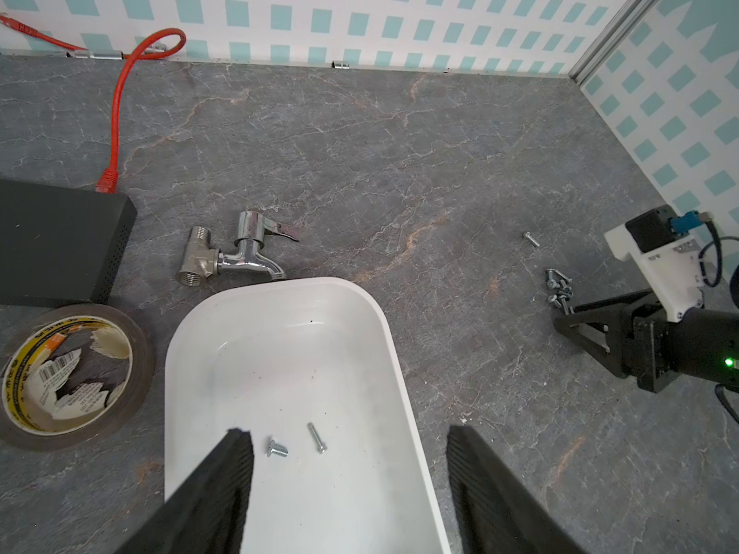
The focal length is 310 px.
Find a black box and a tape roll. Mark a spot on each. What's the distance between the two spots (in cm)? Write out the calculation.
Black box: at (1, 241), depth ≈ 25.3 cm
Tape roll: at (38, 420), depth ≈ 22.8 cm
Gap across the image ≈ 13.6 cm
Depth gap = 25.3 − 22.8 = 2.5 cm
Total distance = √(gap across the image² + depth gap²) = √(13.6² + 2.5²) = 13.8 cm
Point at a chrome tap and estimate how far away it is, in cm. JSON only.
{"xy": [206, 260], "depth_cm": 28.7}
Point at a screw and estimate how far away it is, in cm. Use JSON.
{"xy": [274, 449], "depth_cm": 25.0}
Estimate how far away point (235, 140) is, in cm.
38.3
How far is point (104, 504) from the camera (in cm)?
22.0
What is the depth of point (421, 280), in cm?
35.8
